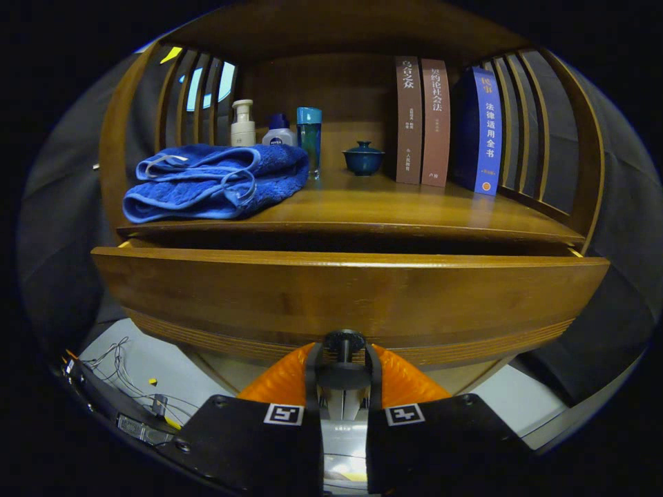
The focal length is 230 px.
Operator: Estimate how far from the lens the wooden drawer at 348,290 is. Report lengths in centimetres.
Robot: Around 11.9 cm.
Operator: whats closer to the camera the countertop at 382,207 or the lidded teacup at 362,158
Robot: The countertop.
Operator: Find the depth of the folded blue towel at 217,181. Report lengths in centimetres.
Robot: Around 16.5 cm.
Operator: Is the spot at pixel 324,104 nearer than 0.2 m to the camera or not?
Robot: No.
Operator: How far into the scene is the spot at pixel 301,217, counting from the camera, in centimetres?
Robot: Around 16.2 cm.
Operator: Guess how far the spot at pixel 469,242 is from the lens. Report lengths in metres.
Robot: Around 0.142 m.
